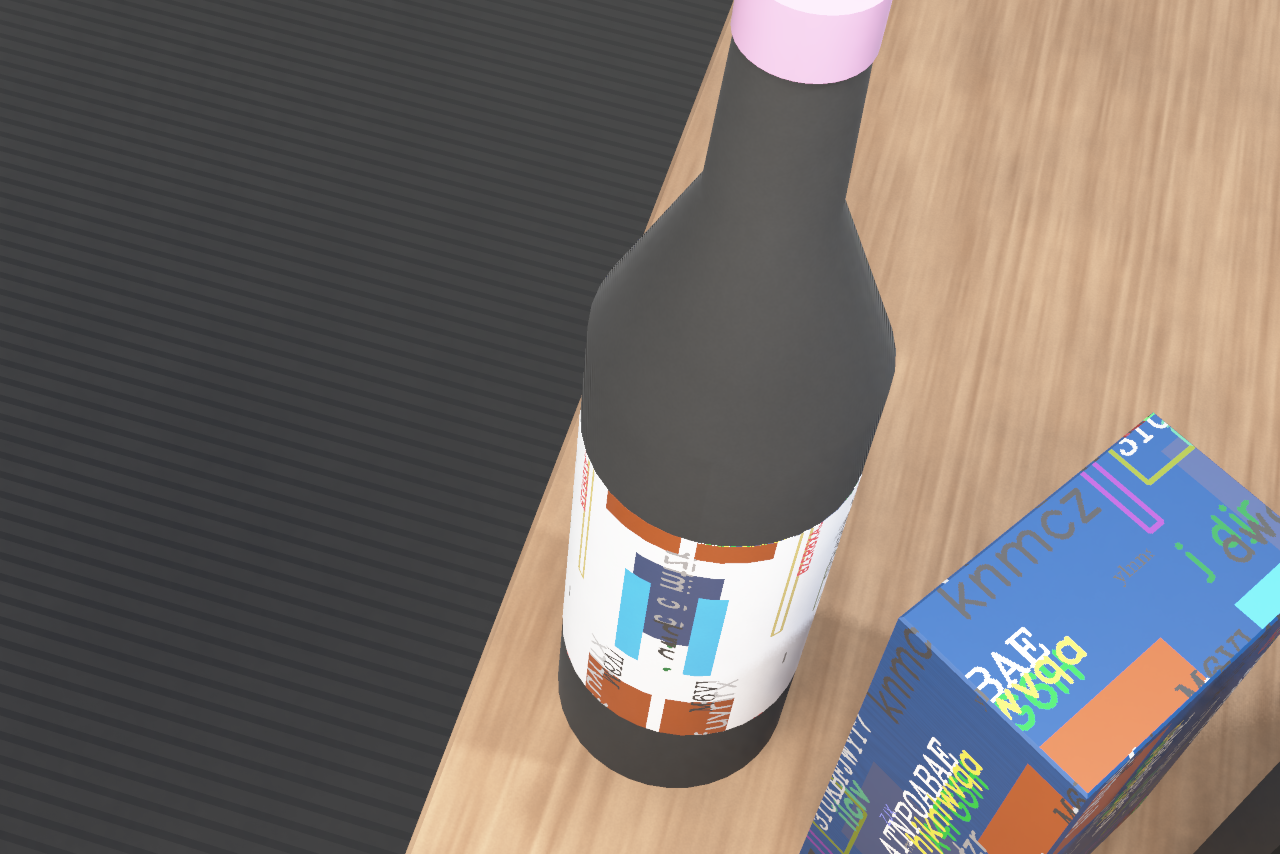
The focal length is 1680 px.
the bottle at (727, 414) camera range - 0.383 m
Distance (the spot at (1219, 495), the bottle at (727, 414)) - 0.139 m
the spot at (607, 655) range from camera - 0.488 m
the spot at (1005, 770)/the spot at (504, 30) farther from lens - the spot at (504, 30)
